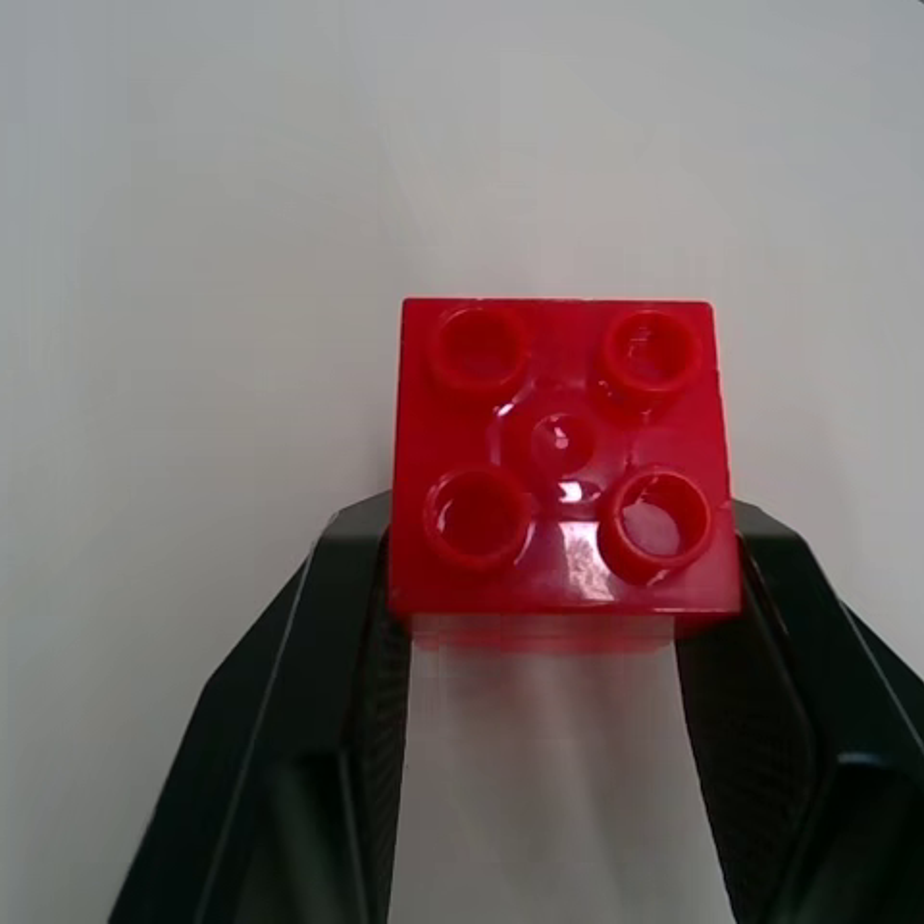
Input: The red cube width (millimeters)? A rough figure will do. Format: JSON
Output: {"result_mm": 32}
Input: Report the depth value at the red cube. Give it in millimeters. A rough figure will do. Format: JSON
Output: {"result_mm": 72}
